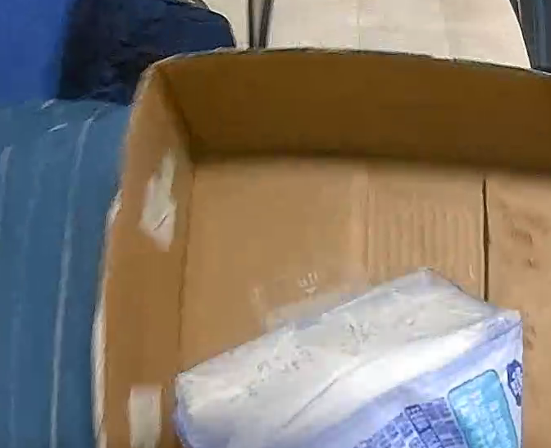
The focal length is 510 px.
camera to the spot at (354, 150) distance pls
Answer:
In camera coordinates, the spot at (354, 150) has a depth of 0.333 m.
Has the spot at (356, 20) got more than 0.3 m of space between it and the camera?
Answer:
Yes.
Which is farther away in this picture, the spot at (38, 228) or the spot at (259, 61)?
Answer:
Of the spot at (38, 228) and the spot at (259, 61), the one with the larger depth is the spot at (38, 228).
So how far away from us is the spot at (327, 127) in this picture?
Answer:
The depth of the spot at (327, 127) is 0.314 m.
In this picture, how far from the camera is the spot at (88, 56)?
Answer:
Along the camera's viewing axis, the spot at (88, 56) is 0.685 m out.
In this picture, how far from the camera is the spot at (2, 39)?
Answer:
Measured from the camera, the spot at (2, 39) is 0.577 m away.
Not the pixel distance, the real one: how far is the spot at (354, 150) from the spot at (259, 61)?
Answer:
The spot at (354, 150) and the spot at (259, 61) are 0.100 m apart.
I'm wondering how far the spot at (2, 39) is from the spot at (356, 20).
Answer:
The distance of the spot at (356, 20) from the spot at (2, 39) is about 0.548 m.
